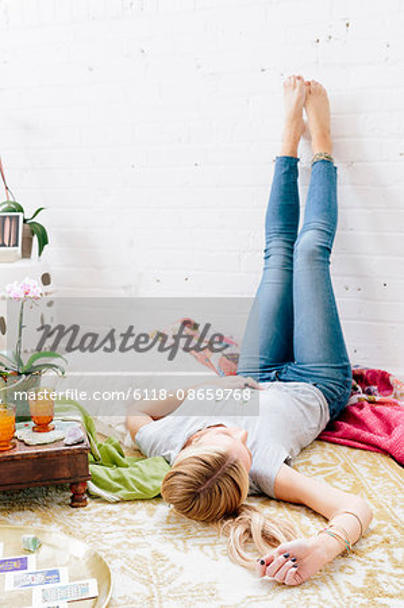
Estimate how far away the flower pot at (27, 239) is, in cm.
272.7
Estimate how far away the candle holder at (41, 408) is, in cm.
163.9
